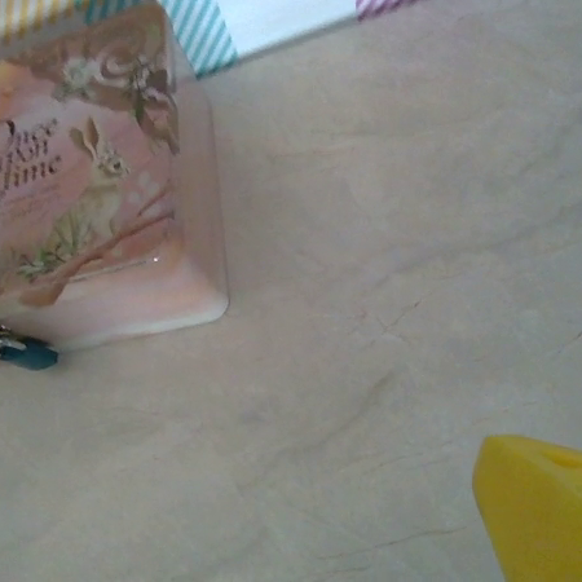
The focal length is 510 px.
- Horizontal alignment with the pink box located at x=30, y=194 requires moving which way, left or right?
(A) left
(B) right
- (A) left
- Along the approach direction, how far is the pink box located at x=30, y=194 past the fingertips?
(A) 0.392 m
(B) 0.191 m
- (B) 0.191 m
